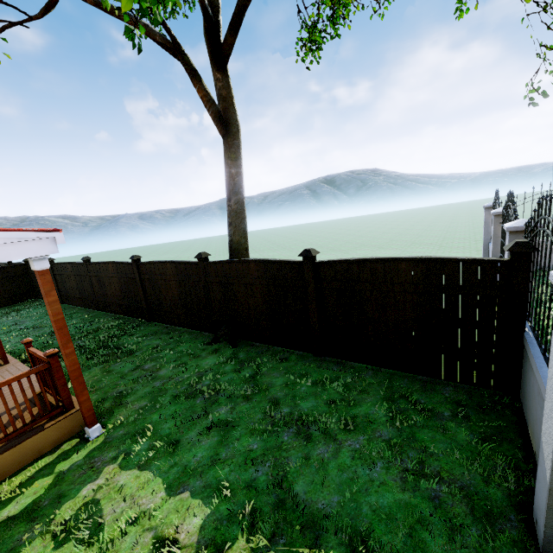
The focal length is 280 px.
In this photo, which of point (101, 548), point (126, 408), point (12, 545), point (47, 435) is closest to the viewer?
point (101, 548)

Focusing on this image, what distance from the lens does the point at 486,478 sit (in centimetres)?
295

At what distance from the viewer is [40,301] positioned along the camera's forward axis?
1441 cm

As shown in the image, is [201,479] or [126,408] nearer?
[201,479]

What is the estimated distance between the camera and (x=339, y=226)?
1619 inches

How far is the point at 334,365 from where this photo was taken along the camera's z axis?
5355 millimetres

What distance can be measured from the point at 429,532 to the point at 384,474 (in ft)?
2.04

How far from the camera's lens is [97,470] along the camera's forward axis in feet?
12.1

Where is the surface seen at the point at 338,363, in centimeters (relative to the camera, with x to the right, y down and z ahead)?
(121, 171, 543)

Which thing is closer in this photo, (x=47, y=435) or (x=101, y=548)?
(x=101, y=548)

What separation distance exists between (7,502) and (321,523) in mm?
3817

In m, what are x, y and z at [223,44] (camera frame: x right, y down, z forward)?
(-1.14, -4.98, 5.93)

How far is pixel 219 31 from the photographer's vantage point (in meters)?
6.11

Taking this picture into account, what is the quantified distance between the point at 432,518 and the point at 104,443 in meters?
4.33

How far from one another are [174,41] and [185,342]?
6784 millimetres

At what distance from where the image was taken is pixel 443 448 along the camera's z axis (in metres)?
3.36

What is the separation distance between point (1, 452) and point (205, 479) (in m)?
2.87

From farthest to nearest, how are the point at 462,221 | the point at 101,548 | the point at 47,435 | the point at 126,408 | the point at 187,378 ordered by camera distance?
the point at 462,221 → the point at 187,378 → the point at 126,408 → the point at 47,435 → the point at 101,548

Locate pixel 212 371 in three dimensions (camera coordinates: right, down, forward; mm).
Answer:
(-1316, 1961, 5730)

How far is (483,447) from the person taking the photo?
10.7ft

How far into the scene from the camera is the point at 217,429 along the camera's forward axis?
4113mm

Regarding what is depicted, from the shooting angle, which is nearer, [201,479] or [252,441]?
[201,479]

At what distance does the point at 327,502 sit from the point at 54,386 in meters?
4.60
